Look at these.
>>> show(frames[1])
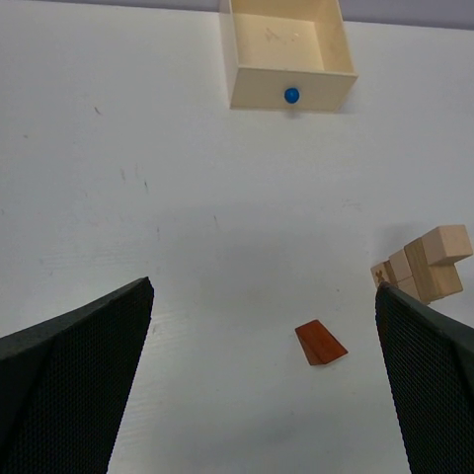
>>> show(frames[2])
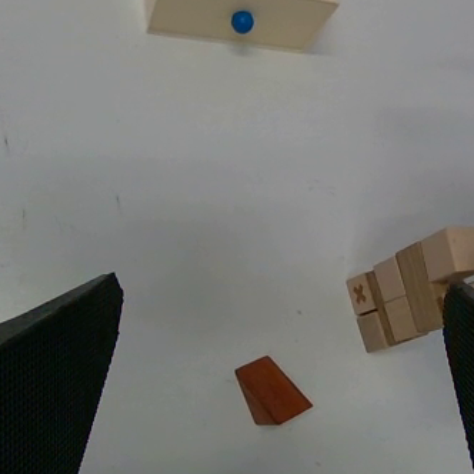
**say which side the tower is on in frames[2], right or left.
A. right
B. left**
A

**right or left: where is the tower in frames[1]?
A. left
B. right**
B

